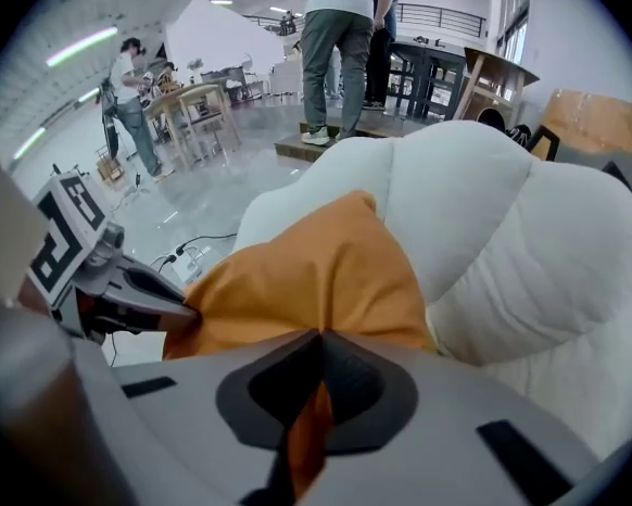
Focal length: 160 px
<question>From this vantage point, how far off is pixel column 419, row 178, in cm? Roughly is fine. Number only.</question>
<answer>22</answer>
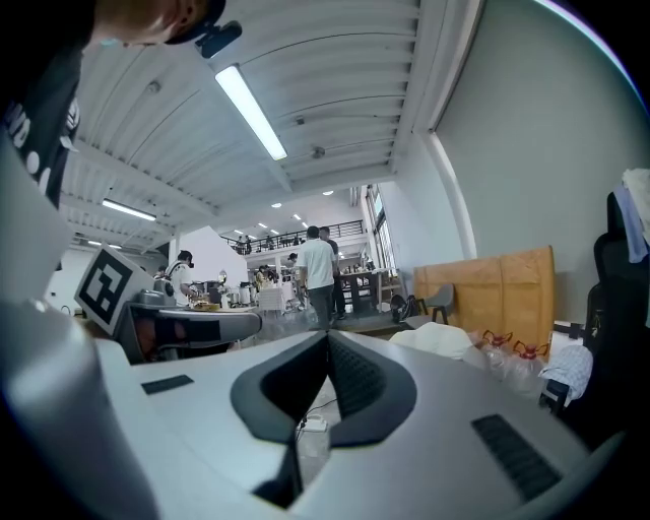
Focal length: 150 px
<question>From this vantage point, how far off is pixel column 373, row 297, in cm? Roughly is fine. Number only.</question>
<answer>304</answer>
